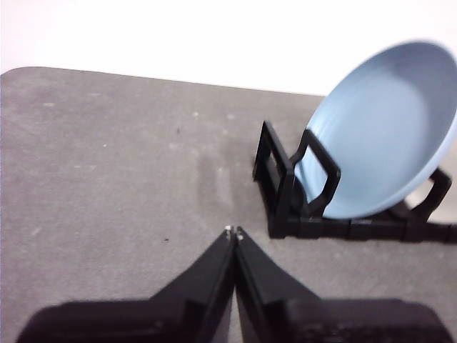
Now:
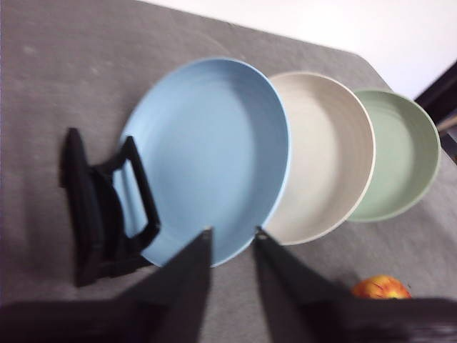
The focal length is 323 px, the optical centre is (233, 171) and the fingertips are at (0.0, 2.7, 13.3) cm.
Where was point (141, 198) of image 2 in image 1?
[320, 164]
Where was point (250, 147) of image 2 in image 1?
[420, 113]
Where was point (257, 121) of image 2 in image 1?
[429, 87]
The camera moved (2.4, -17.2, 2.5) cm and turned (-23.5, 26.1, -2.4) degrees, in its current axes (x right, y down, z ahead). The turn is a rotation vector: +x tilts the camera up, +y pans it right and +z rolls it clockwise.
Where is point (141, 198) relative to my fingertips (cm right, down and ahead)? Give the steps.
Same point in image 1: (320, 164)
Lens distortion: small
With the camera's turn undone = (320, 164) rotated by (23.5, -26.1, 2.4) degrees = (172, 22)
Shift in y = 22 - 198 = -176 px
Pixels from centre = 22 - 171 = -149 px
Depth = (focal length · move down - pixels from centre · move ahead) / shift = (323 · (-17.2) - (-149) · 2.5) / (-176) = (-5555.6 - (-372.5)) / (-176) = -5183.1 / (-176) = 29.4 cm
Right of the camera = (x - centre x) · depth / focal length = (141 - 233) · 29.4 / 323 = -8.4 cm
Down from the camera = (y - centre y) · depth / focal length = (198 - 171) · 29.4 / 323 = 2.5 cm
Offset = (right, down, depth) - fingertips = (-8.4, 2.5, 29.4) - (0.0, 2.7, 13.3) = (-8.4, -0.2, 16.1) cm
Between the fingers? no
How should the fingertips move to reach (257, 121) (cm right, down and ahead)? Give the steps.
Same point in image 1: (429, 87)
Lens distortion: small
With the camera's turn undone = (429, 87) rotated by (23.5, -26.1, 2.4) degrees = (285, -47)
Shift in y = -47 - 121 = -168 px
Pixels from centre = -47 - 171 = -218 px
Depth = (focal length · move down - pixels from centre · move ahead) / shift = (323 · (-17.2) - (-218) · 2.5) / (-168) = (-5555.6 - (-545)) / (-168) = -5010.6 / (-168) = 29.8 cm
Right of the camera = (x - centre x) · depth / focal length = (257 - 233) · 29.8 / 323 = 2.2 cm
Down from the camera = (y - centre y) · depth / focal length = (121 - 171) · 29.8 / 323 = -4.6 cm
Offset = (right, down, depth) - fingertips = (2.2, -4.6, 29.8) - (0.0, 2.7, 13.3) = (2.2, -7.3, 16.5) cm
Between the fingers? no
